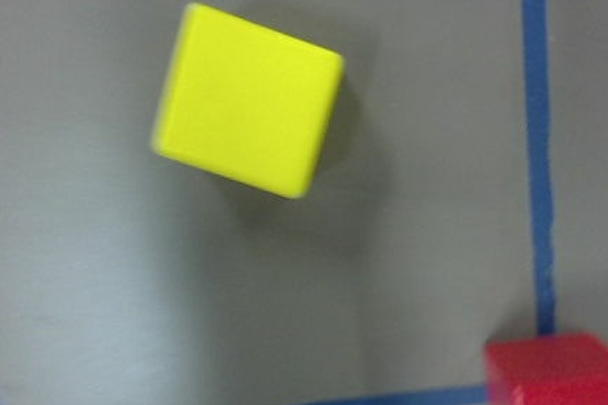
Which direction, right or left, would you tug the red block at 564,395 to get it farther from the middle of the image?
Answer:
right
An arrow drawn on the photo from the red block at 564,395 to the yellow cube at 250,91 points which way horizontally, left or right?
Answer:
left
